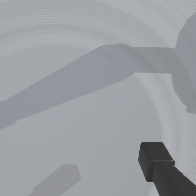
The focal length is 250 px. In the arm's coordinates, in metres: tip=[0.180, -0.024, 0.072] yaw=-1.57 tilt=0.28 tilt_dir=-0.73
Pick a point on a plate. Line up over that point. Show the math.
Plate: at (64, 116)
Going straight down, the gripper lands at: (36, 138)
Error right in the image ≈ 0.016 m
Error up in the image ≈ 0.011 m
Image right, in the arm's axes = (cos(yaw), sin(yaw)) = (cos(-1.57), sin(-1.57)) = (0.001, -1.000)
Image up, in the arm's axes = (-sin(yaw), cos(yaw)) = (1.000, 0.001)
Move = error right * image right + error up * image up = 0.016 * (0.001, -1.000) + 0.011 * (1.000, 0.001) = (0.011, -0.016) m
New position = tip + move = (0.180, -0.024) + (0.011, -0.016) = (0.191, -0.040) m
Length of the move = sqrt(0.011^2 + (-0.016)^2) = 0.019 m
Lined up to begin with (within 0.02 m)? 0.019 < 0.02, so yes
